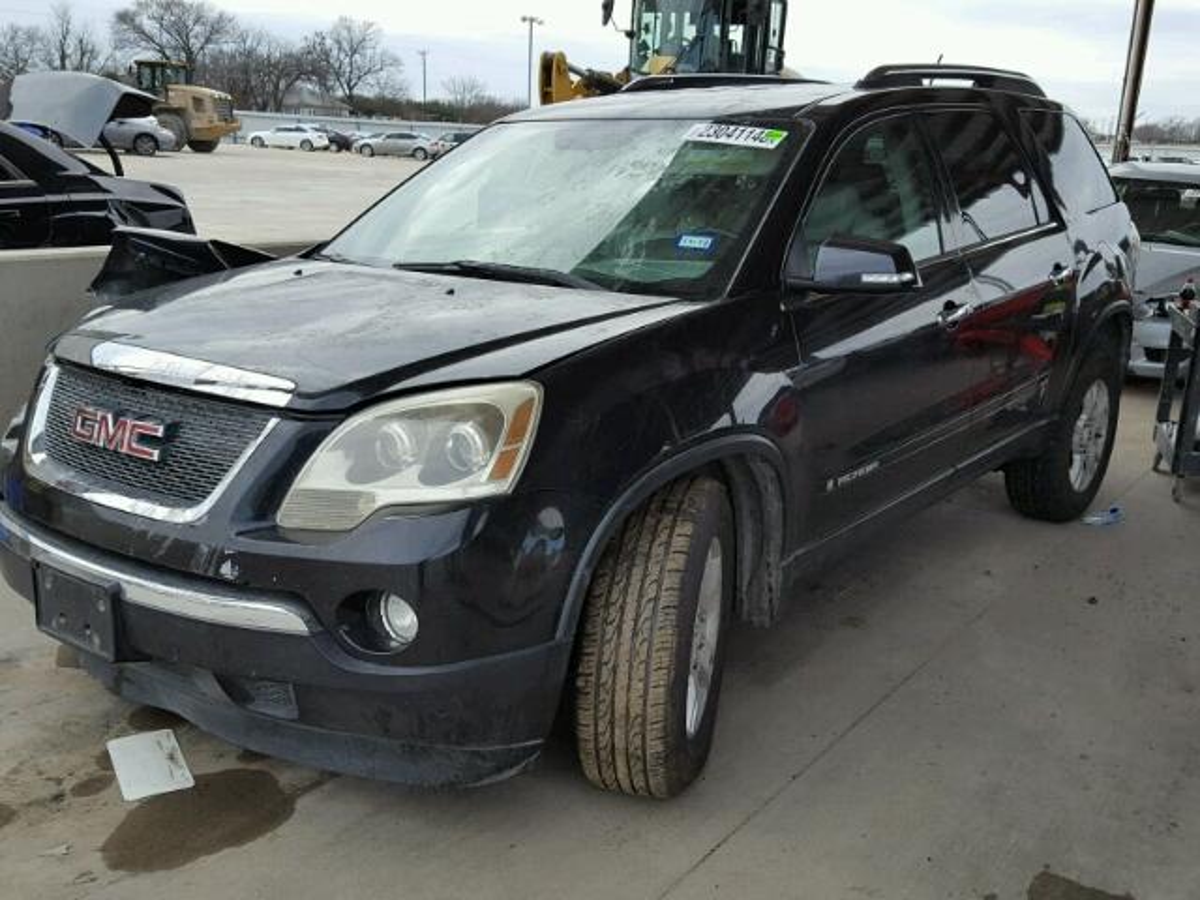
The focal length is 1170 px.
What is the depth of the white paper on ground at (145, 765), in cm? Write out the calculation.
Edge pixels: (114, 773), (184, 756)
Actual span ≈ 18.8 cm
Span in pixels = sqrt((184 - 114)^2 + (773 - 756)^2) = 72 px
Distance from the camera = focal length * actual span / span in pixels = 1170 * 18.8 / 72 = 305.5 cm
